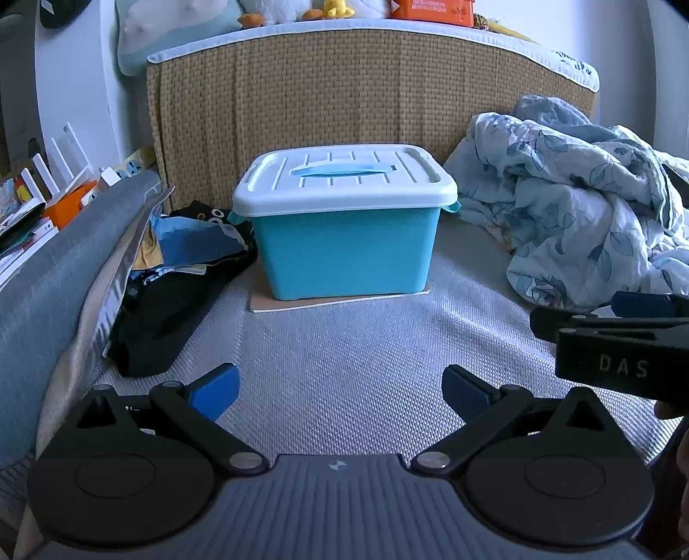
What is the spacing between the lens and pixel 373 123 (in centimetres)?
59.0

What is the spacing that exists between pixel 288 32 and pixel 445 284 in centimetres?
54.6

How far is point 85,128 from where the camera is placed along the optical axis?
50.4 centimetres

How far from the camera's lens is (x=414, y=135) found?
1.985 feet

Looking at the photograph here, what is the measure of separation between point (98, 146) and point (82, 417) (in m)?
0.779

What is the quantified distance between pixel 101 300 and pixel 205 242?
0.202m

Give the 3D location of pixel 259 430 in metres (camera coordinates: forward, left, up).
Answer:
(0.274, 0.076, -0.137)

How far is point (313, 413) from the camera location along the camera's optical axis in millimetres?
291

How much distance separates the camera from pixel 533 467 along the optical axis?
4.9 centimetres

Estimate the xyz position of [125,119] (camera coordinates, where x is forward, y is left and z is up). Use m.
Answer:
(0.580, 0.528, 0.404)

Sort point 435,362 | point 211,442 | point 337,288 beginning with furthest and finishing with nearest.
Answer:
point 337,288 → point 435,362 → point 211,442

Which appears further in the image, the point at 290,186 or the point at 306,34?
the point at 306,34

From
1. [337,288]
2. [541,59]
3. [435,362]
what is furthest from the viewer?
[541,59]

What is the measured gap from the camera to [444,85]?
55.7cm

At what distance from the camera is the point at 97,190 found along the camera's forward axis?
52.1cm

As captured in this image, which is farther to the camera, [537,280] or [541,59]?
[541,59]

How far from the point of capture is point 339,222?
1.189 ft

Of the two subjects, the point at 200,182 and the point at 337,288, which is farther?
the point at 200,182

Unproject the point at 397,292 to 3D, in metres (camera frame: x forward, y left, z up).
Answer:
(0.443, -0.078, -0.011)

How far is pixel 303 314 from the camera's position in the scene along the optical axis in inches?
16.48

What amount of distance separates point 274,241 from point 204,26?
531 mm

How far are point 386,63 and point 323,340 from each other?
53.9cm

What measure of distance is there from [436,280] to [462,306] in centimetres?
6.9
